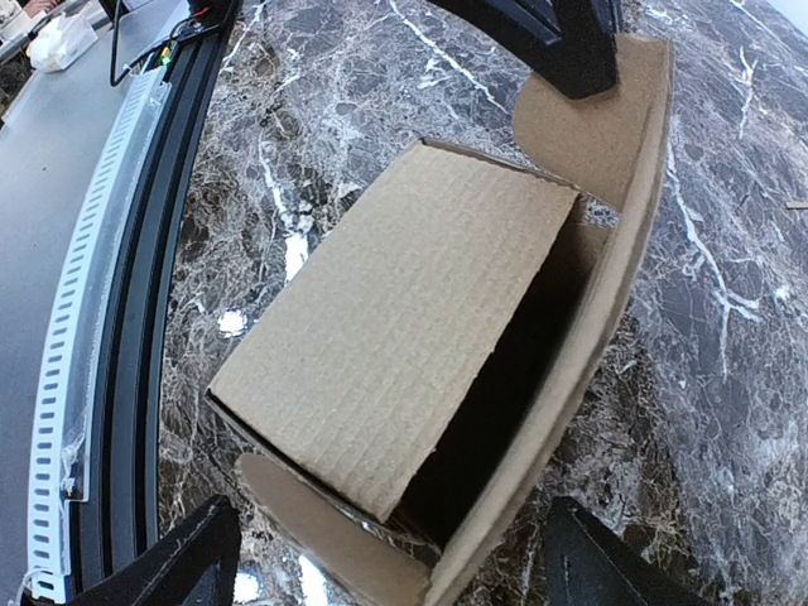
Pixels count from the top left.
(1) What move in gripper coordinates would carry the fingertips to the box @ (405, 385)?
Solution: right by 0.1 inches, up by 1.2 inches, forward by 0.6 inches
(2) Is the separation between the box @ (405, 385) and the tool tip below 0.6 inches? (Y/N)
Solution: N
